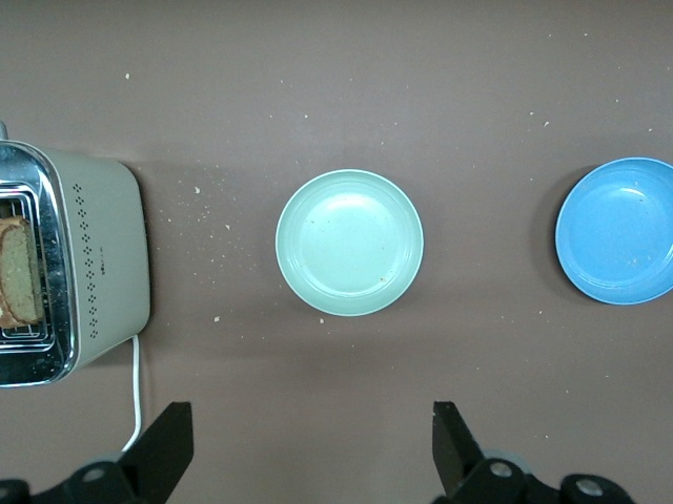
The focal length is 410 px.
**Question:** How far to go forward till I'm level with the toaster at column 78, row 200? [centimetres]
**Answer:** 26.7 centimeters

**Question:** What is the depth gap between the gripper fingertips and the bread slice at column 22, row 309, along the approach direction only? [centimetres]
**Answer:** 22.0 centimeters

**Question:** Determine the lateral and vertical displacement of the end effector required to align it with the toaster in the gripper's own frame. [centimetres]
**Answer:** left: 26.3 centimeters / up: 9.8 centimeters

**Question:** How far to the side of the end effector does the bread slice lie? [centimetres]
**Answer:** left: 29.2 centimeters

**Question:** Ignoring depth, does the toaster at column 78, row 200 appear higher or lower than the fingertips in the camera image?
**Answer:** higher

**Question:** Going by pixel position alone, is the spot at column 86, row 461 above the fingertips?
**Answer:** no

